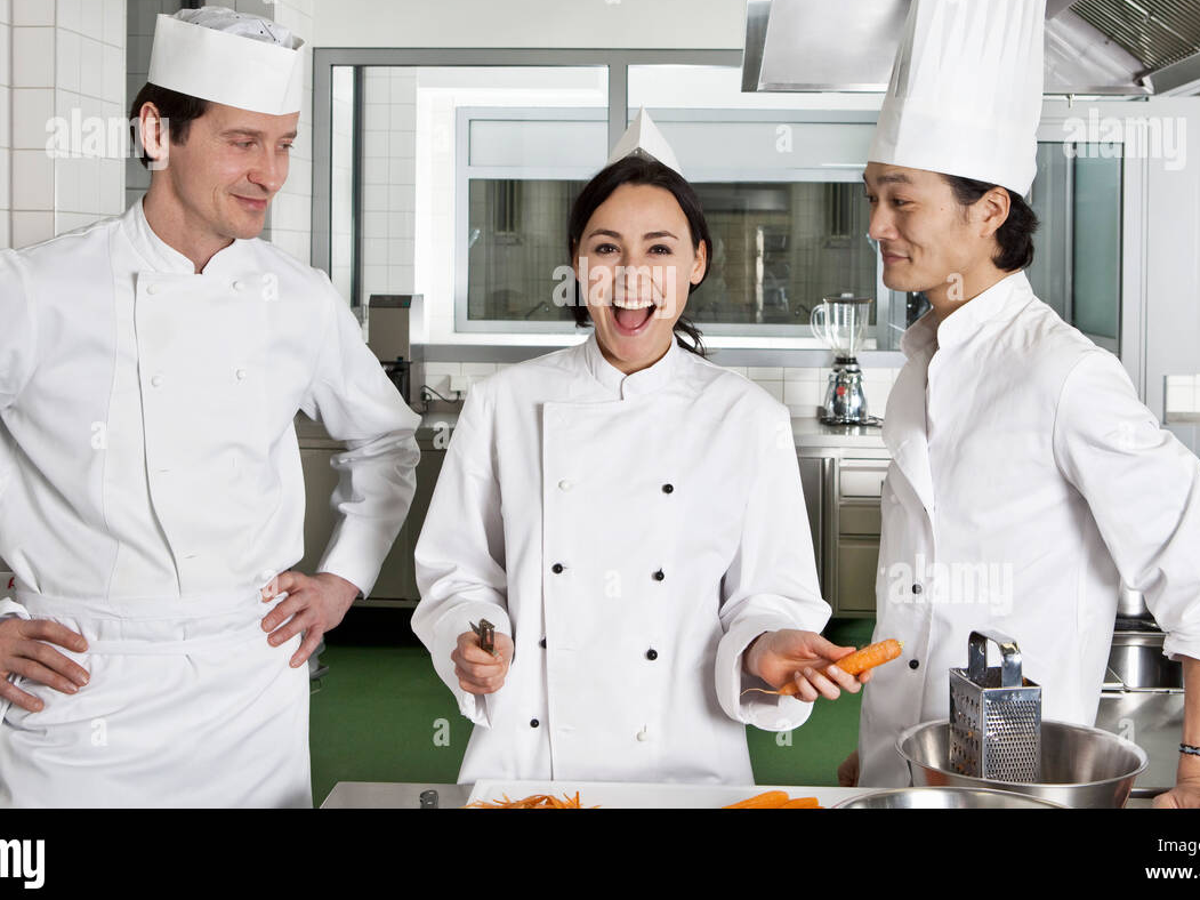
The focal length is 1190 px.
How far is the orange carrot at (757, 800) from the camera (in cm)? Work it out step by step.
Edges: (724, 806), (788, 804)
Physical size ≈ 6.1 cm
Size in pixels = √((788 - 724)² + (806 - 804)²) = 64 px
Depth = focal length · physical size / size in pixels = 1190 · 6.1 / 64 = 113.4 cm
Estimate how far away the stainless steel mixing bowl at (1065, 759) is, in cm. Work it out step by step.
Edges: (898, 740), (1141, 773)
Physical size ≈ 23.3 cm
Size in pixels = √((1141 - 898)² + (773 - 740)²) = 245 px
Depth = focal length · physical size / size in pixels = 1190 · 23.3 / 245 = 113.2 cm
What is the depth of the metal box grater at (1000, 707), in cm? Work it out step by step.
Edges: (993, 636), (991, 780)
Physical size ≈ 13.6 cm
Size in pixels = √((993 - 991)² + (780 - 636)²) = 144 px
Depth = focal length · physical size / size in pixels = 1190 · 13.6 / 144 = 112.4 cm
